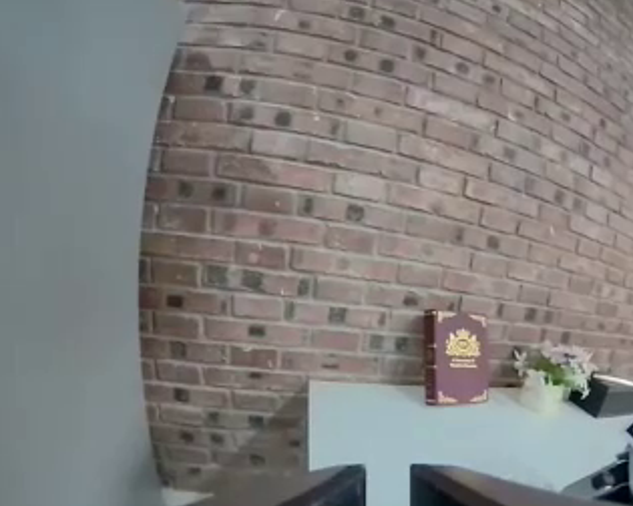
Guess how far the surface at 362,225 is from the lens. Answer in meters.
I'd estimate 0.676 m.
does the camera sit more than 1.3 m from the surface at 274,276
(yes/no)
no
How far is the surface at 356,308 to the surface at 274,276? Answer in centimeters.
Close to 19.9 cm.
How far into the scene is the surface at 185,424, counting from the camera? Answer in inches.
Roughly 26.7 in.
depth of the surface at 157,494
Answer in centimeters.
60.9 cm, roughly.
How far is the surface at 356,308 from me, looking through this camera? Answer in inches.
Close to 26.9 in.
